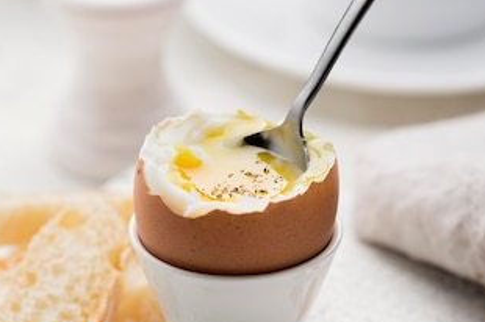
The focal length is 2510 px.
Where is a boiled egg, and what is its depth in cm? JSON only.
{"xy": [230, 197], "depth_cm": 56.6}
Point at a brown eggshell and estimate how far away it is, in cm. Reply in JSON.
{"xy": [240, 230], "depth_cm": 55.7}
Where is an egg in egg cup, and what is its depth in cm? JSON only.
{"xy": [230, 296], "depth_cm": 56.5}
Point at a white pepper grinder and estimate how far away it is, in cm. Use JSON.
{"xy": [113, 44], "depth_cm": 75.5}
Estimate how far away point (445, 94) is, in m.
0.809
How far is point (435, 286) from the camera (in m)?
0.665
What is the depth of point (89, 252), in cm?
63.6
